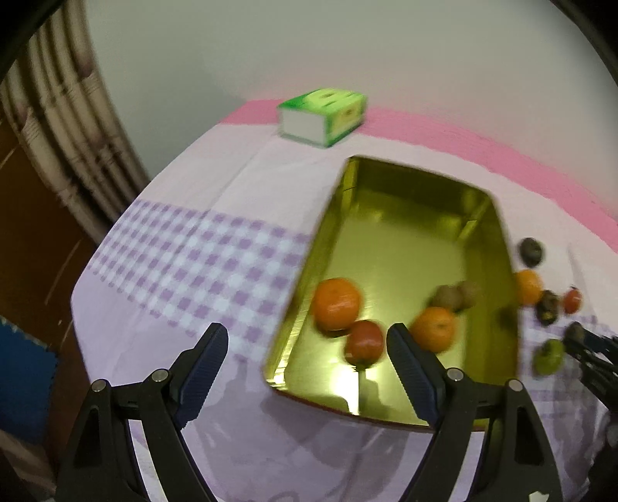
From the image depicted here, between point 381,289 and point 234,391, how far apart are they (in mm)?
152

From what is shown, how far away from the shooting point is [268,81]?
0.45m

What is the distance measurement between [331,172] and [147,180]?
1.06 m

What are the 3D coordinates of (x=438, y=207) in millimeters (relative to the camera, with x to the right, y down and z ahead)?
(160, -66, 253)

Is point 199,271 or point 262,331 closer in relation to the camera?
point 262,331

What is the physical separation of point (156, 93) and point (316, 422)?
93.4 centimetres

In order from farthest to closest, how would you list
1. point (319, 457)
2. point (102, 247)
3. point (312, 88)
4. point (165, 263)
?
point (312, 88) > point (102, 247) > point (165, 263) > point (319, 457)

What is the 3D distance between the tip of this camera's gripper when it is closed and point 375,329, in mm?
57

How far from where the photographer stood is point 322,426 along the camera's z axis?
145mm

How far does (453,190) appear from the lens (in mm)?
224

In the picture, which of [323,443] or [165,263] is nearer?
[323,443]

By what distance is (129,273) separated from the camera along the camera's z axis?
231 millimetres

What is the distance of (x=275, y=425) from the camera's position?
0.15 m

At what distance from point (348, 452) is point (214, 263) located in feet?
0.69

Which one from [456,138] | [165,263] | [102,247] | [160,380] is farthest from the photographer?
[456,138]

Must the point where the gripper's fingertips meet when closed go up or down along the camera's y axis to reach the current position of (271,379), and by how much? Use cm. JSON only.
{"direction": "down", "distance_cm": 3.5}

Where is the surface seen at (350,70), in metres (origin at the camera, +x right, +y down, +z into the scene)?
(0.094, -0.412, 0.382)

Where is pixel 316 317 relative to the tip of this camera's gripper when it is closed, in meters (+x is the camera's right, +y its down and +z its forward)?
(0.007, 0.005, 0.039)

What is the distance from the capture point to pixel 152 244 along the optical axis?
253 millimetres

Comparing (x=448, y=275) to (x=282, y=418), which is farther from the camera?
(x=448, y=275)

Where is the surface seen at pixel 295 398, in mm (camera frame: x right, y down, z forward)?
(-6, 76, 118)

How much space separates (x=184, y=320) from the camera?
0.643 feet

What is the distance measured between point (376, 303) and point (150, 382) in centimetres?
17.7

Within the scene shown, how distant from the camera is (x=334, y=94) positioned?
332 mm

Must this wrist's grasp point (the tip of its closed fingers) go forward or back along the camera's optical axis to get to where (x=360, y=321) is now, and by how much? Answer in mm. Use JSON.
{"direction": "forward", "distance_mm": 36}

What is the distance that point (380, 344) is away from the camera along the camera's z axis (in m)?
0.15

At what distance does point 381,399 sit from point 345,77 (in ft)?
1.85
